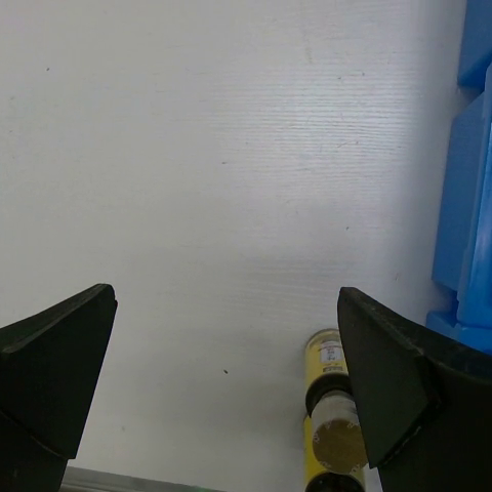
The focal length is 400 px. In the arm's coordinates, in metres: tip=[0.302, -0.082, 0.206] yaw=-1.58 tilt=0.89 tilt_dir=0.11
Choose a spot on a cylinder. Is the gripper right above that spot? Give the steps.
Cylinder: pixel (338, 443)
Spot straight below the gripper: (268, 267)
Error right in the image ≈ 0.046 m
Error up in the image ≈ -0.076 m
Image right, in the arm's axes = (cos(yaw), sin(yaw)) = (cos(-1.58), sin(-1.58)) = (-0.009, -1.000)
Image up, in the arm's axes = (-sin(yaw), cos(yaw)) = (1.000, -0.009)
Move = error right × image right + error up × image up = 0.046 × (-0.009, -1.000) + (-0.076) × (1.000, -0.009) = (-0.076, -0.045) m
New position = tip + move = (0.302, -0.082) + (-0.076, -0.045) = (0.226, -0.127) m
Distance to move = √((-0.076)² + (-0.045)²) = 0.088 m
Lined up (within 0.02 m)? 0.088 ≥ 0.02, so no
